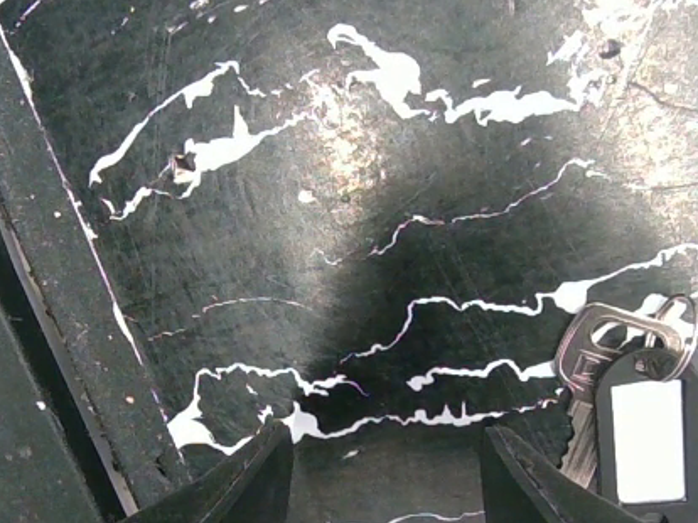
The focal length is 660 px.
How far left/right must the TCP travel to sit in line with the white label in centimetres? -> 5.6 cm right
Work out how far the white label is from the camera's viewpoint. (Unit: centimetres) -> About 14.0 cm
